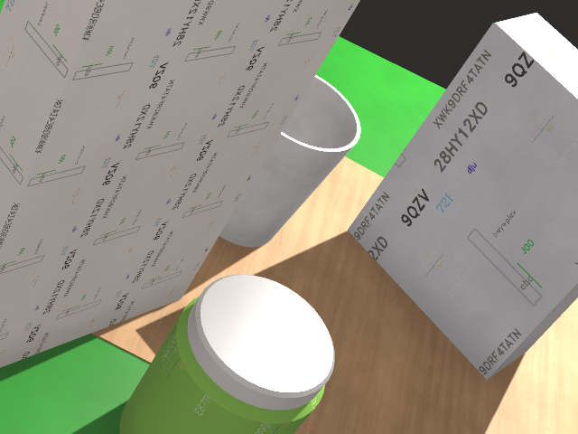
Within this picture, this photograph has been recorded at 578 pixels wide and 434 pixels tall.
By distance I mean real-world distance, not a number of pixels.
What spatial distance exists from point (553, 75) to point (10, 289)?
37.8cm

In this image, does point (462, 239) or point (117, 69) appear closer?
point (117, 69)

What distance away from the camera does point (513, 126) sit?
749 mm

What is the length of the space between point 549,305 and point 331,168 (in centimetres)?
18.0

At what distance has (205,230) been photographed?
67.3 cm

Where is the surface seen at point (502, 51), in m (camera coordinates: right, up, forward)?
(0.144, 0.111, 0.740)

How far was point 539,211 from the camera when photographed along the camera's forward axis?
0.752 meters

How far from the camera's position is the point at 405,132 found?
1.012 meters

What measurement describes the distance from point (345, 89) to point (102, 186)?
50.0 centimetres

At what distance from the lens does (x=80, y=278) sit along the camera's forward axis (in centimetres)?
61.1

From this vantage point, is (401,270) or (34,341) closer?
(34,341)

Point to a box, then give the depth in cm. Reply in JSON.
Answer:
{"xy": [489, 197], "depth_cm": 77.5}

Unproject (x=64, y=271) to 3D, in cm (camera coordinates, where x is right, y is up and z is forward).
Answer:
(-12.1, -3.0, 59.2)

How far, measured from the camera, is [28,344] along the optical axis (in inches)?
24.85

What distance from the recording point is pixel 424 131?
796 millimetres

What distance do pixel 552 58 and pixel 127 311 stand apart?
0.329m

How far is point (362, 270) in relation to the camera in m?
0.841

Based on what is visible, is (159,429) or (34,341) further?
(34,341)
